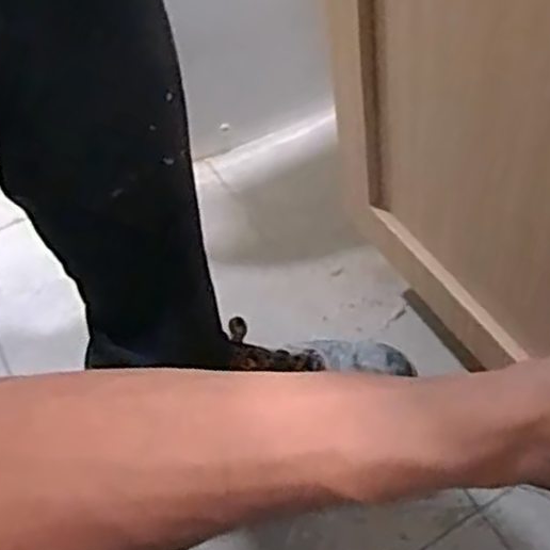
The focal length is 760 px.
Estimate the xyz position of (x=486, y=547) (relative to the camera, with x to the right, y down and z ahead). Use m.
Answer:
(0.180, 0.230, 0.636)

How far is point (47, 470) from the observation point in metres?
0.299

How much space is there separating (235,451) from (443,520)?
427 mm

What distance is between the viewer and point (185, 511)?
289 mm

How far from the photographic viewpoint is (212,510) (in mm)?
289

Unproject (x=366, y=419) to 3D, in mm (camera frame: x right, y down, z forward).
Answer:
(35, 54, 286)

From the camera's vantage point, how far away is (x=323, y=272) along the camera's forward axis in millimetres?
864

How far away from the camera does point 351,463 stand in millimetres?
277

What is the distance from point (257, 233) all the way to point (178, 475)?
631mm

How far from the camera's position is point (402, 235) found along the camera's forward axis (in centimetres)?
67.4

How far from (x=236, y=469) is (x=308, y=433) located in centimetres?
2.9

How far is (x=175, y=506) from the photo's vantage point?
289 millimetres

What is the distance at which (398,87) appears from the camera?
0.579 metres

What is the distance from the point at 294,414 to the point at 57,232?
0.313 meters

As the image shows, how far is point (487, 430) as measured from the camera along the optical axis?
0.264 meters

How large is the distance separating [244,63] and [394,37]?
0.421 metres

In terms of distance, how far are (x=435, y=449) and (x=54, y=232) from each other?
0.363 metres

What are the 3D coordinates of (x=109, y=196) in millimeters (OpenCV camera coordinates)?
(-108, -54, 532)

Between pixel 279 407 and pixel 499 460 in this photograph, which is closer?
pixel 499 460
